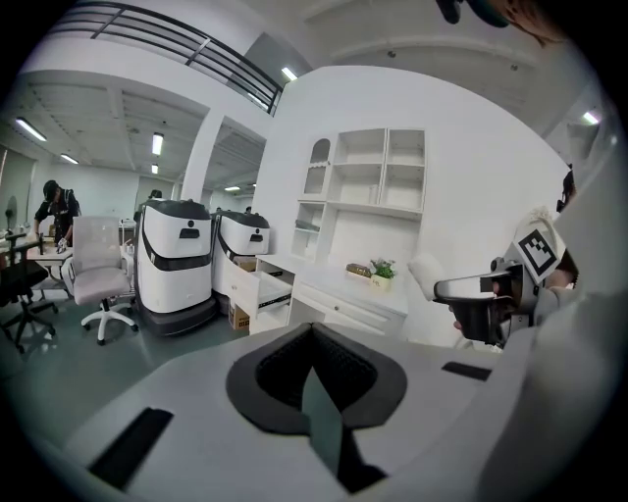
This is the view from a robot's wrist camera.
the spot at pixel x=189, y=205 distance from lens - 0.88 meters
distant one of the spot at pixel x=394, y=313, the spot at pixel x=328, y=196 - The spot at pixel x=328, y=196
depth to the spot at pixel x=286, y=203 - 1.71 meters
